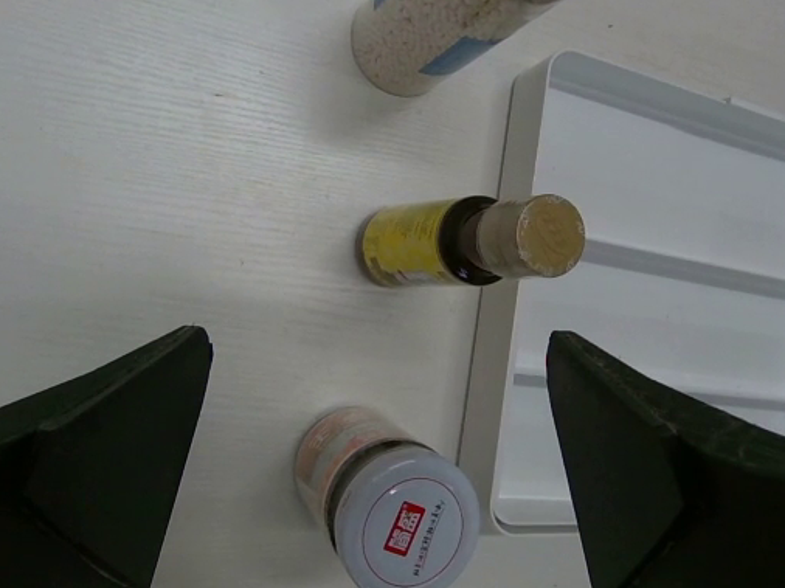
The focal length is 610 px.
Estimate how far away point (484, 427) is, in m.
0.33
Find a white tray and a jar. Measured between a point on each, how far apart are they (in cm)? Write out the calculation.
White tray: pixel (712, 280), depth ≈ 41.8 cm
Jar: pixel (396, 508), depth ≈ 24.3 cm
Gap in the image plane ≈ 23.6 cm
Depth gap = 41.8 − 24.3 = 17.5 cm
Distance = √(gap in the image plane² + depth gap²) = √(23.6² + 17.5²) = 29.4 cm
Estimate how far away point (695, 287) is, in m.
0.41
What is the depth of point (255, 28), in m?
0.31
